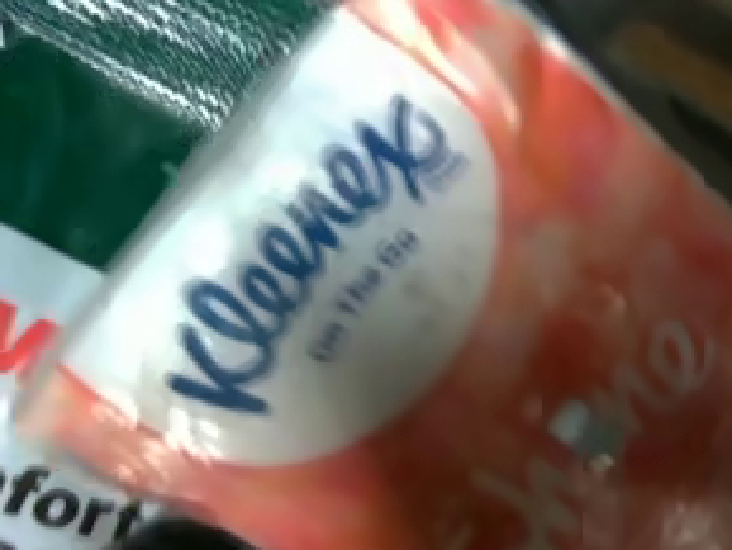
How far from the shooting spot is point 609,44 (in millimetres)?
80

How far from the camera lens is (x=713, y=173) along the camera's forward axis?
9.5 centimetres

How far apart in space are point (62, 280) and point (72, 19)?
2.8 centimetres

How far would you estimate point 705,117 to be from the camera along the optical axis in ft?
0.271

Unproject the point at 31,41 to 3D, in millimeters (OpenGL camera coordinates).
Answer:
(-35, 25, -97)

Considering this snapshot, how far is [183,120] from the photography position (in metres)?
0.097

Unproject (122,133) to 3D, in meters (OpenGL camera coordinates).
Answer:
(-0.026, 0.016, -0.097)

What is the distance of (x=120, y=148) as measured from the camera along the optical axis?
0.318ft

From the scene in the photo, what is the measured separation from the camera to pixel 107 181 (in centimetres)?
9.7

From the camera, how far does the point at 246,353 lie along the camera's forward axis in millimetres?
68

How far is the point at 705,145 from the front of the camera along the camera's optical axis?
89 millimetres
